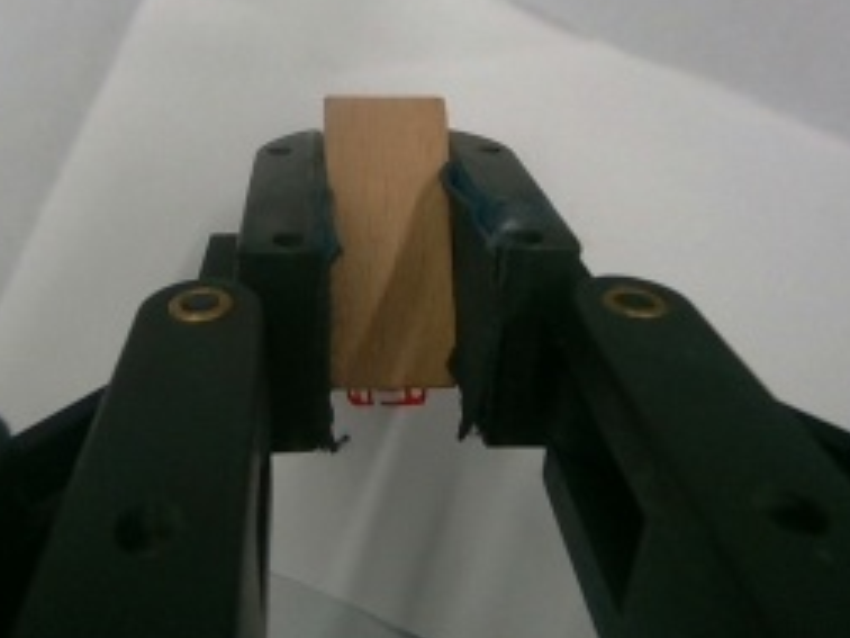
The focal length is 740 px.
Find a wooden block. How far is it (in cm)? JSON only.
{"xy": [386, 133], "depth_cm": 9.7}
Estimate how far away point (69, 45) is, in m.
0.135
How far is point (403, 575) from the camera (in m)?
0.112
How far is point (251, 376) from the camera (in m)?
0.066
